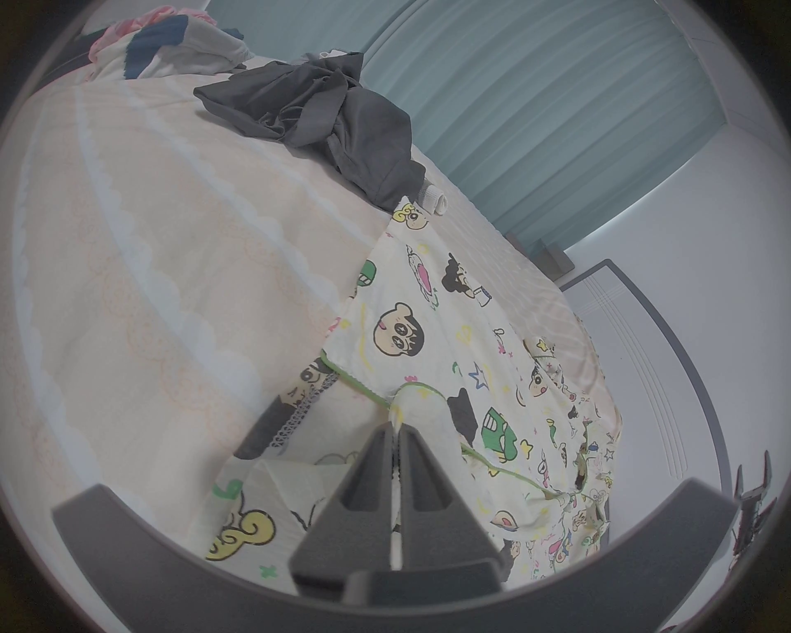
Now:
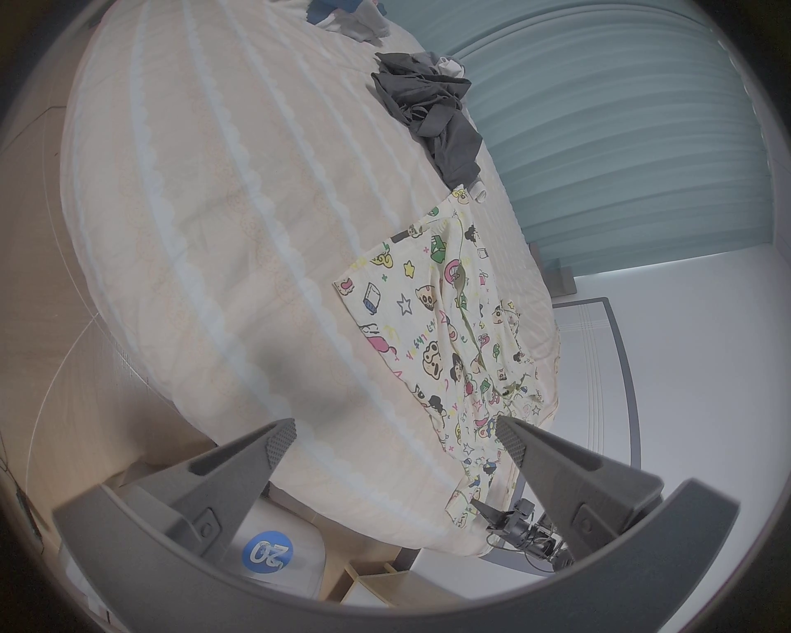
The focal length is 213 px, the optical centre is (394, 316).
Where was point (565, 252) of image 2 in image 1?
[545, 228]
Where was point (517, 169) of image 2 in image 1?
[466, 162]
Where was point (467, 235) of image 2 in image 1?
[449, 283]
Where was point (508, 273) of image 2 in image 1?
[511, 289]
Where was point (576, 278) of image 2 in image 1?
[567, 251]
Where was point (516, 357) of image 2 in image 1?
[571, 414]
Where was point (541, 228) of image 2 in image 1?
[512, 214]
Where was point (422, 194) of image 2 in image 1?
[327, 246]
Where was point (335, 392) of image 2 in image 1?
out of view
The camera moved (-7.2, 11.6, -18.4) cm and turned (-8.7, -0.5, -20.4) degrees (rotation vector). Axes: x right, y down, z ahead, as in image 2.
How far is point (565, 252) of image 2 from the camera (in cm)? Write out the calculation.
Match in image 1: (545, 228)
Lens distortion: too large to triangulate
Depth by eye ≈ 134.2 cm
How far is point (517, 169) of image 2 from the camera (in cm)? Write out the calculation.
Match in image 1: (466, 162)
Lens distortion: too large to triangulate
Depth by eye ≈ 110.0 cm
